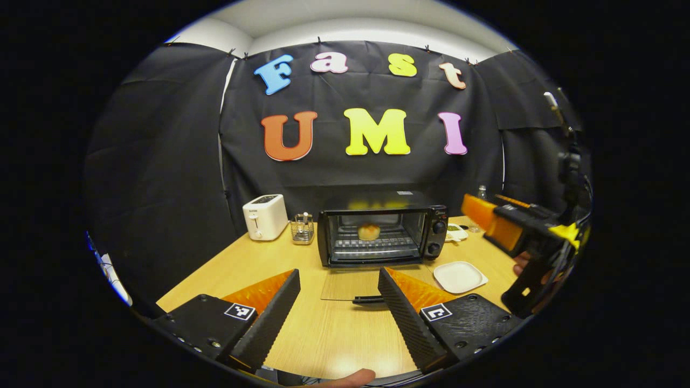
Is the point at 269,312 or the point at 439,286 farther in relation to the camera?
the point at 439,286

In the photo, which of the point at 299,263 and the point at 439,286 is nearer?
the point at 439,286

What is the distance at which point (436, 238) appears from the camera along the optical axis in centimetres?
38.8

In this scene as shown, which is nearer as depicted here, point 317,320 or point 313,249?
point 317,320

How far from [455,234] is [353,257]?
1.278ft

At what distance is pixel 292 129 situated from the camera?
31.97 inches

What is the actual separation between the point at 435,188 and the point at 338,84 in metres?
0.843

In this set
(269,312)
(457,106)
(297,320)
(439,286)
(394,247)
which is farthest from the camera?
(457,106)

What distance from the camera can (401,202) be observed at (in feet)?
1.430

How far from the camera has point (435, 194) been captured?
83.8cm

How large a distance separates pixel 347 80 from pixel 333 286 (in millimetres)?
1063

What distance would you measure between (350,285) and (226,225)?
861 mm

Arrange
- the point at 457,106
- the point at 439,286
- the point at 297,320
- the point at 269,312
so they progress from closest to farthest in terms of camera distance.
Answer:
the point at 269,312 → the point at 297,320 → the point at 439,286 → the point at 457,106

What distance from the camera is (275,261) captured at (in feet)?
1.517

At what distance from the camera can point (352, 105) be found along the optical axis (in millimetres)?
784

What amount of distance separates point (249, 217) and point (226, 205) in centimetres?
46.5

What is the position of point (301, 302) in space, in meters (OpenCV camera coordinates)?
(-0.089, 0.258, 0.302)

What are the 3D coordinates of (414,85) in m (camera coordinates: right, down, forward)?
(0.428, -0.753, 0.738)

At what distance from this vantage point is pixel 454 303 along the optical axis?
61 millimetres

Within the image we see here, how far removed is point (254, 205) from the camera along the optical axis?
0.555 metres

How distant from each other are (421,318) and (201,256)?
1.031 meters

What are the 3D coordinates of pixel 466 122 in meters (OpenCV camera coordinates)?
(0.736, -0.506, 0.724)

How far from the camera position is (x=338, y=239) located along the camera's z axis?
0.516 m
